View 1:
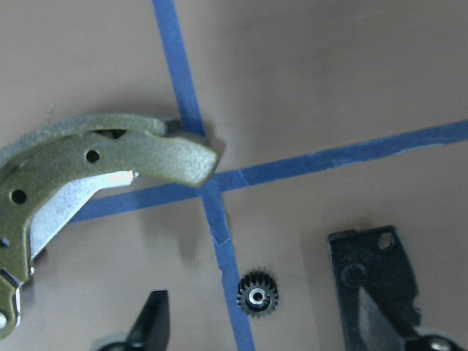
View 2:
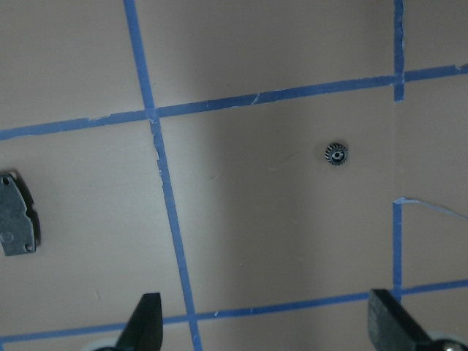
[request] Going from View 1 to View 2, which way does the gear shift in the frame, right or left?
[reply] Right
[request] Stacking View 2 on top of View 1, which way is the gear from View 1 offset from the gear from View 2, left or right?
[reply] Left
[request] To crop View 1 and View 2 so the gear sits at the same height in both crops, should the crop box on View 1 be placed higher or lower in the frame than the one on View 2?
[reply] Lower
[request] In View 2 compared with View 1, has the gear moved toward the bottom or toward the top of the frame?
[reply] Toward the top
